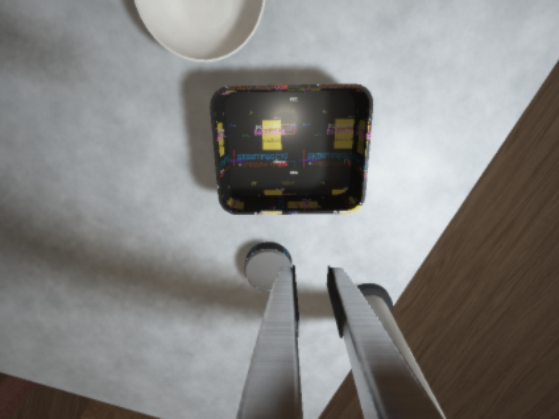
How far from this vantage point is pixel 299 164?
1.506 ft

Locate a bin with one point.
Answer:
[292,148]

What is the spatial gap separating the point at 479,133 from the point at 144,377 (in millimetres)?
806

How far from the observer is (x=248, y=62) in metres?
0.410

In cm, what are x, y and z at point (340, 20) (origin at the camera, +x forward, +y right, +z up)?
(38.9, 8.6, 26.7)

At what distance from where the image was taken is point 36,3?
0.386 meters

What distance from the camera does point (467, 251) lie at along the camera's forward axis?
144.7 cm

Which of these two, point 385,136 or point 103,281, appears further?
point 103,281

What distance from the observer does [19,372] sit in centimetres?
63.3

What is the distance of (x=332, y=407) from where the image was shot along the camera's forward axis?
1856 millimetres

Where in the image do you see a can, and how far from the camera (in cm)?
(265,264), 48.9 cm

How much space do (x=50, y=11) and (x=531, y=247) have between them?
1964mm

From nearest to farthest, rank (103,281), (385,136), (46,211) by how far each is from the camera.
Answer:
(385,136)
(46,211)
(103,281)

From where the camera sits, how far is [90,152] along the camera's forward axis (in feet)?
1.507

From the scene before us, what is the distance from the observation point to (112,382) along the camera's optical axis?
641 mm

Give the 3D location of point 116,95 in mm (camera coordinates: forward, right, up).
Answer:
(428, -249, 176)

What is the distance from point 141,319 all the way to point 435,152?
62.9 centimetres

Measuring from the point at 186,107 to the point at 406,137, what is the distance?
349 mm
